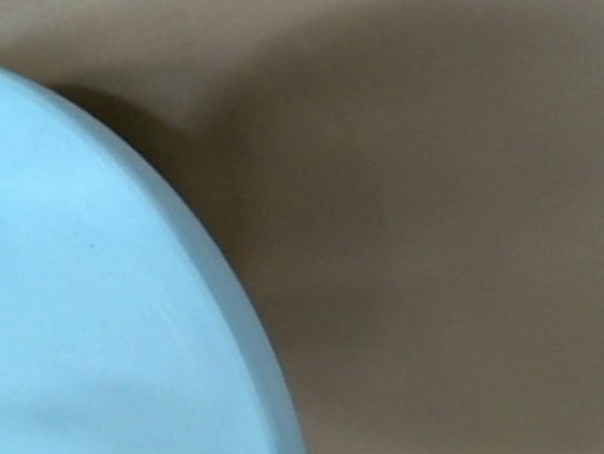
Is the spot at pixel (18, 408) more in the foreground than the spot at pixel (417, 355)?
Yep.
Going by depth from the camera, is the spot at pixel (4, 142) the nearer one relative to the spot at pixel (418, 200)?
Yep.
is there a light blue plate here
Yep.
